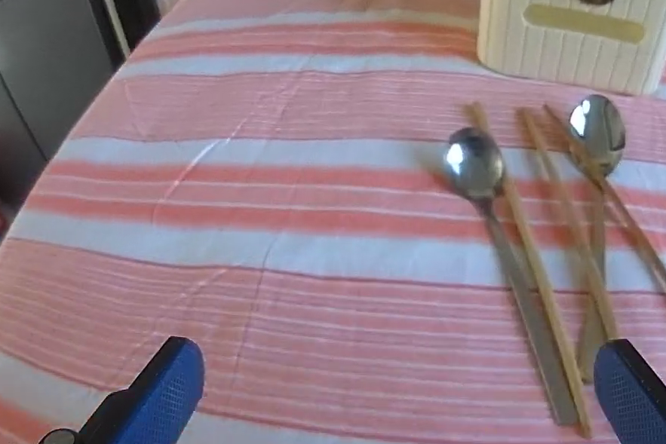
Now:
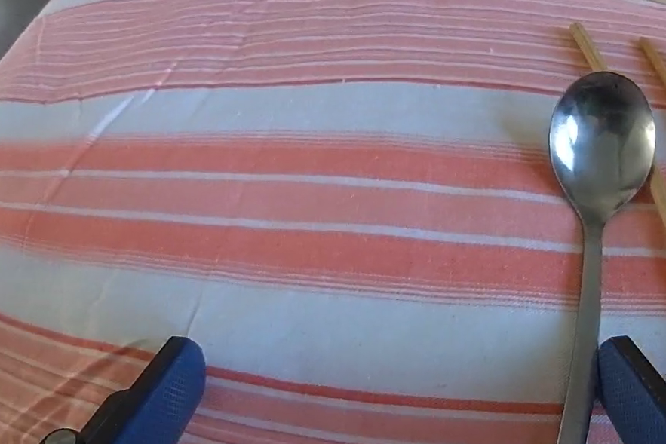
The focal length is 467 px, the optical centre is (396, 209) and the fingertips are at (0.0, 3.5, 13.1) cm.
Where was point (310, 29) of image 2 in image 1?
[324, 106]
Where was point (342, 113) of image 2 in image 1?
[345, 154]
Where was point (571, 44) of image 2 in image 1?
[472, 114]
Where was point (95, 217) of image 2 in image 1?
[204, 206]
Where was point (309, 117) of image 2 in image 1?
[327, 156]
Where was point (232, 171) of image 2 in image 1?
[287, 183]
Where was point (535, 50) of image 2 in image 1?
[453, 118]
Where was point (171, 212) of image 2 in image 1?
[254, 203]
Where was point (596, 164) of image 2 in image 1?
[472, 175]
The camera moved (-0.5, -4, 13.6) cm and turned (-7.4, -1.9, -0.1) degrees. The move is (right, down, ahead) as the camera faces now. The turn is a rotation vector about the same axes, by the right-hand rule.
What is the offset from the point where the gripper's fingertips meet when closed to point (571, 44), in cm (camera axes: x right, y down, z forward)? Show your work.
Match in image 1: (472, 114)
Lens distortion: too large to triangulate
Depth by eye ≈ 17.6 cm
Right of the camera ≈ 7.3 cm
Down from the camera ≈ -6.8 cm
From the fingertips = (right, down, depth) − fingertips = (7.3, -6.8, 17.6) − (0.0, 3.5, 13.1) = (7.3, -10.3, 4.5) cm
Is that point where the fingertips would close? no
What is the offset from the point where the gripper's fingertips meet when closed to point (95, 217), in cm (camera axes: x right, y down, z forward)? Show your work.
Match in image 1: (204, 206)
Lens distortion: too large to triangulate
Depth by eye ≈ 13.9 cm
Right of the camera ≈ -10.6 cm
Down from the camera ≈ 0.3 cm
From the fingertips = (right, down, depth) − fingertips = (-10.6, 0.3, 13.9) − (0.0, 3.5, 13.1) = (-10.6, -3.2, 0.8) cm
Is that point where the fingertips would close? no
